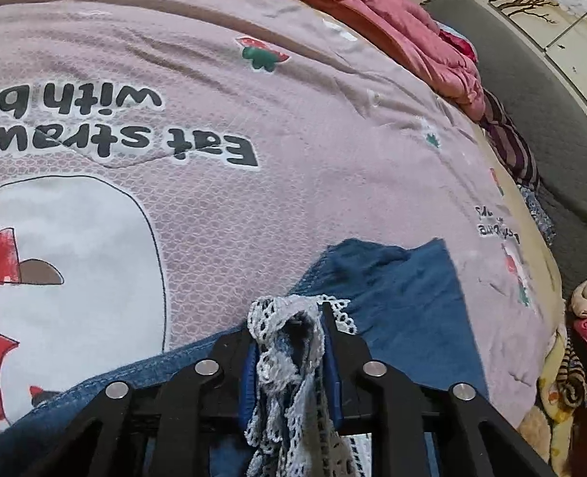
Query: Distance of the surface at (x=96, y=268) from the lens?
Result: 9.7cm
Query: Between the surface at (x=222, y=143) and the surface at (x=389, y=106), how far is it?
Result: 27.8cm
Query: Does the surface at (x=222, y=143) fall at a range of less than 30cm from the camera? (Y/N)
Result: Y
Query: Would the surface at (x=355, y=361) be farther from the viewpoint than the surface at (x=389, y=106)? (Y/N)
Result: N
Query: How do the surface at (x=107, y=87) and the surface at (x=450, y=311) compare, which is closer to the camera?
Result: the surface at (x=107, y=87)
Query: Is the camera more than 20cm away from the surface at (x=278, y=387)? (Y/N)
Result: N
